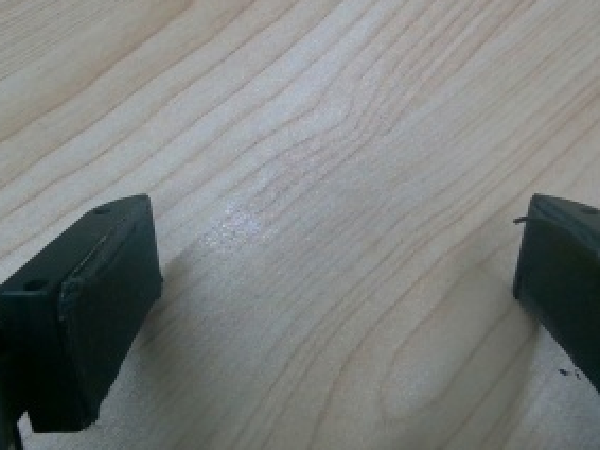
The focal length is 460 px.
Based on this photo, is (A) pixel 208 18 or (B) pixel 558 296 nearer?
(B) pixel 558 296

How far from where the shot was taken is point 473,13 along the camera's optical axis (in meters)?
0.14

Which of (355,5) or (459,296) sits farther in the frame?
(355,5)

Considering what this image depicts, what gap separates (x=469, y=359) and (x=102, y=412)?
0.08m

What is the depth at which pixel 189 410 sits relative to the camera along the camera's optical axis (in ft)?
0.31

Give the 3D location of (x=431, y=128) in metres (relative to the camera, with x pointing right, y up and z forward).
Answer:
(0.035, 0.025, 0.121)

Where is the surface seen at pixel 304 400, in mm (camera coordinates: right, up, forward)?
(1, -36, 95)

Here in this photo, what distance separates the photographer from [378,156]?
118 mm

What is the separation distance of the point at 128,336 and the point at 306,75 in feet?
0.28

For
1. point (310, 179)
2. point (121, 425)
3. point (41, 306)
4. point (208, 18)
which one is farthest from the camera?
point (208, 18)

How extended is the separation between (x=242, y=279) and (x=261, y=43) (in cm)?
7.1

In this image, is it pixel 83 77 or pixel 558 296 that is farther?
pixel 83 77

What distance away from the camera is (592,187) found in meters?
0.11

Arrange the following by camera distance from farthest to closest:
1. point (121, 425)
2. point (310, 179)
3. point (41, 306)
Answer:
point (310, 179) > point (121, 425) > point (41, 306)

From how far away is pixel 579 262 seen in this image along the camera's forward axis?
0.07 meters

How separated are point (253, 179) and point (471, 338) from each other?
0.06 m

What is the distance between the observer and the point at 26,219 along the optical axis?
0.11 meters

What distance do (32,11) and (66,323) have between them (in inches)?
4.81

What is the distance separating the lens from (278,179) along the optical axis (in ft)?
0.38

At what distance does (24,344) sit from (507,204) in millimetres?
103

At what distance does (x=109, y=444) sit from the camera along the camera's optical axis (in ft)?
0.30

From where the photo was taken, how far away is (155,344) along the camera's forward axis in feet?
0.33

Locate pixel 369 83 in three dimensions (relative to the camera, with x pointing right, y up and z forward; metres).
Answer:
(0.019, 0.039, 0.127)
